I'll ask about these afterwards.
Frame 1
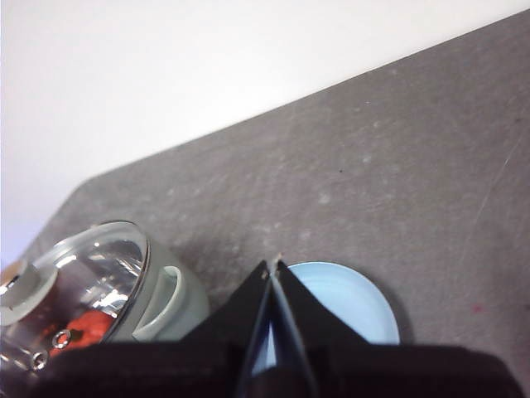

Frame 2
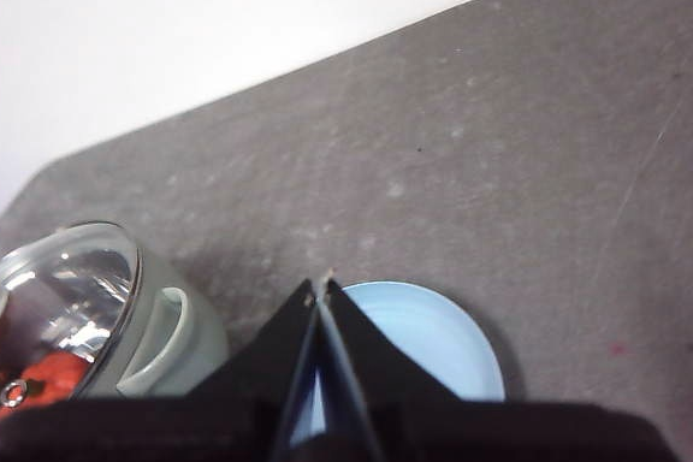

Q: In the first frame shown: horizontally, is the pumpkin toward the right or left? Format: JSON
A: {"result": "left"}
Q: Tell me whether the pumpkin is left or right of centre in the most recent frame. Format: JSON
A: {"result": "left"}
